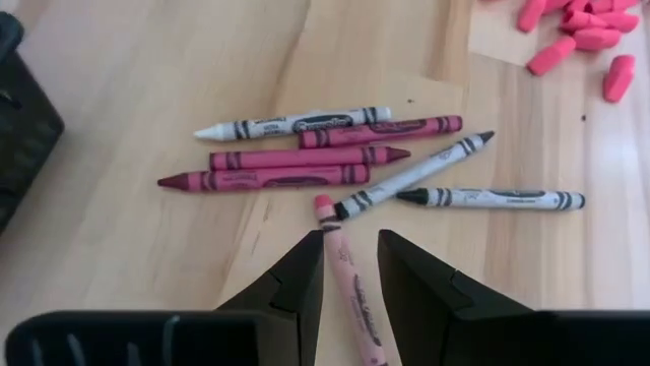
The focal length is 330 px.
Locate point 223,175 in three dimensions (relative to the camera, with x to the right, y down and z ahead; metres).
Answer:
(-0.042, -0.004, 0.140)

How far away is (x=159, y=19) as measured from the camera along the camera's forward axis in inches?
6.65

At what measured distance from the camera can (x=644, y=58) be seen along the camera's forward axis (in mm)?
198

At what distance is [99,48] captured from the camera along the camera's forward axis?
0.160 meters

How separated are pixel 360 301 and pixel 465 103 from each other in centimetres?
11.7

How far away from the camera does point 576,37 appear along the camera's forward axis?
0.618 feet

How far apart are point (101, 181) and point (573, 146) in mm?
232

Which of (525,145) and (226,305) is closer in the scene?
(226,305)

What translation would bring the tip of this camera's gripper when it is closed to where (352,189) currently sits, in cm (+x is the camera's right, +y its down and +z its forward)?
(0.3, -1.6, 4.2)

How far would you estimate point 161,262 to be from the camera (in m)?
0.133

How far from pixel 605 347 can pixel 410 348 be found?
0.049 metres

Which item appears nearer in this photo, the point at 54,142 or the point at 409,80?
the point at 54,142

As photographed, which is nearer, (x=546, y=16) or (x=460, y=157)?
(x=460, y=157)

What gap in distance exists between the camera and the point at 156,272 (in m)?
0.132

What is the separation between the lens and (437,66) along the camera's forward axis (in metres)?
0.179

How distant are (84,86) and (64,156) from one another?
0.115 feet

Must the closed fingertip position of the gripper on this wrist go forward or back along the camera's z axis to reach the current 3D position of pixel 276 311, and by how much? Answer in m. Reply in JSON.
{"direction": "back", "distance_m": 0.052}

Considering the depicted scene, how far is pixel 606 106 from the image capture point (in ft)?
0.604

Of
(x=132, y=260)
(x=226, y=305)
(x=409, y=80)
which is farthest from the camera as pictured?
(x=409, y=80)

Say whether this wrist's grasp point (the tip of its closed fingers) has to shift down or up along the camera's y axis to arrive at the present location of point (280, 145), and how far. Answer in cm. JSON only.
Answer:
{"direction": "up", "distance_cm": 3.7}

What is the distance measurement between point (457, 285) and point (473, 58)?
0.159 meters

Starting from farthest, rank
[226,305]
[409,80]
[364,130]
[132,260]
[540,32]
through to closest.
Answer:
[540,32]
[409,80]
[364,130]
[132,260]
[226,305]

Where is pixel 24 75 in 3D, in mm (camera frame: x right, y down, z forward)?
(-99, -37, 109)

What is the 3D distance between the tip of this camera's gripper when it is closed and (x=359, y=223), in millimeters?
39

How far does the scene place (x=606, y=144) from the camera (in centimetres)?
17.6

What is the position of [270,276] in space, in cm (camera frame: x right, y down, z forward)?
(-1.1, 2.0, 7.2)

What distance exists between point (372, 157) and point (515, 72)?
0.345ft
